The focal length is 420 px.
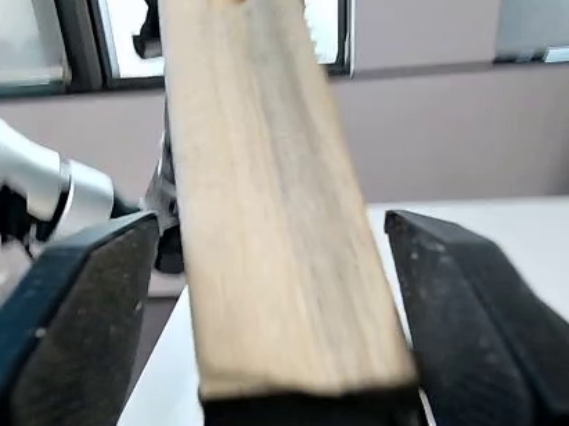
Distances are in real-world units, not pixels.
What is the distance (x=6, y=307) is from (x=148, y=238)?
0.105 ft

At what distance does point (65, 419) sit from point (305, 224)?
0.192ft

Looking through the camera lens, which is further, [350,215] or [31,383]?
[350,215]

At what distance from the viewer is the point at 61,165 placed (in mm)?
383

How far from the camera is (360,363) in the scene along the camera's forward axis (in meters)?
0.09

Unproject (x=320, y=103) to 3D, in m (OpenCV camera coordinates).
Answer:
(0.010, -0.032, 0.120)

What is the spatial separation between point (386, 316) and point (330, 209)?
2.8cm

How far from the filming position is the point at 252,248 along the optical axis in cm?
9.7

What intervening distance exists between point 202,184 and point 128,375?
46 millimetres

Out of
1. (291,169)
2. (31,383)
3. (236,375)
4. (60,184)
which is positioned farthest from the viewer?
(60,184)

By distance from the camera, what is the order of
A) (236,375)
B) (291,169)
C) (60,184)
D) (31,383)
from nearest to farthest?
(31,383) → (236,375) → (291,169) → (60,184)

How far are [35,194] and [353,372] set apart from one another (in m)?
0.36

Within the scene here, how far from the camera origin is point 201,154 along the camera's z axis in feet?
0.36

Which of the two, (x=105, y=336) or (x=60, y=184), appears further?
(x=60, y=184)

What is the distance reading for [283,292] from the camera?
0.300 feet

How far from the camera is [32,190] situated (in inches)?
14.18

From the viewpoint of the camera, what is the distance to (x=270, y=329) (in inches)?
3.48

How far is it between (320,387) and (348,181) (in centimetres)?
4.8

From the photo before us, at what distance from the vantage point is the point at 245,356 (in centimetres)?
8.7

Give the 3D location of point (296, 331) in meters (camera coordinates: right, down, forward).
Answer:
(0.003, 0.025, 0.088)

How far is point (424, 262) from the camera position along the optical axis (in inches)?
3.03

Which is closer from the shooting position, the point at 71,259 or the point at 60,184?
the point at 71,259

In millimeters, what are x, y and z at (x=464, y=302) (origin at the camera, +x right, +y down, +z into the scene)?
(28, 14, 66)
